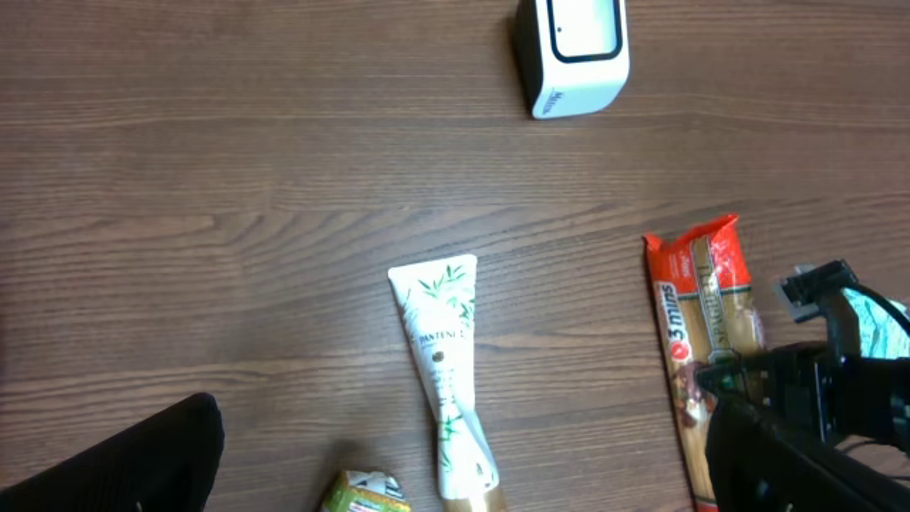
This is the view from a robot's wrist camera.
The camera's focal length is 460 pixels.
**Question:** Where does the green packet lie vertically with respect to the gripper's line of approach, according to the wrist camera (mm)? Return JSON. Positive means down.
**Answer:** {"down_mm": 227}

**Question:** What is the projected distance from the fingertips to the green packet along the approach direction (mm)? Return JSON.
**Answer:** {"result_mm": 154}

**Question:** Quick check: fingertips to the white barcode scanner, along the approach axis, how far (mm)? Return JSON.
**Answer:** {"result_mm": 387}

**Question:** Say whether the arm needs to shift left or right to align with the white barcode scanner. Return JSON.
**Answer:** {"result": "right"}

